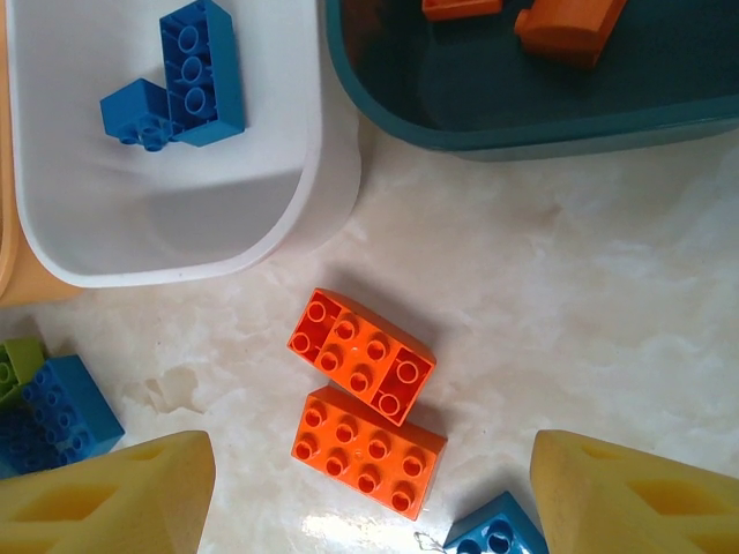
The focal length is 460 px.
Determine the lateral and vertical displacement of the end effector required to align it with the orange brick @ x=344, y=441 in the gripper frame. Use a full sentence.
It's 1.1 centimetres left and 7.5 centimetres down in the gripper's frame.

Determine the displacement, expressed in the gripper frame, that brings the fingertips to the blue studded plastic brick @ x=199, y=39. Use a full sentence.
To land the fingertips on the blue studded plastic brick @ x=199, y=39, translate the gripper 8.4 centimetres left, 8.3 centimetres up and 18.2 centimetres forward.

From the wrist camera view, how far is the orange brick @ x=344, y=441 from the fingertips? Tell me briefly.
Distance from the fingertips to the orange brick @ x=344, y=441: 10.9 centimetres.

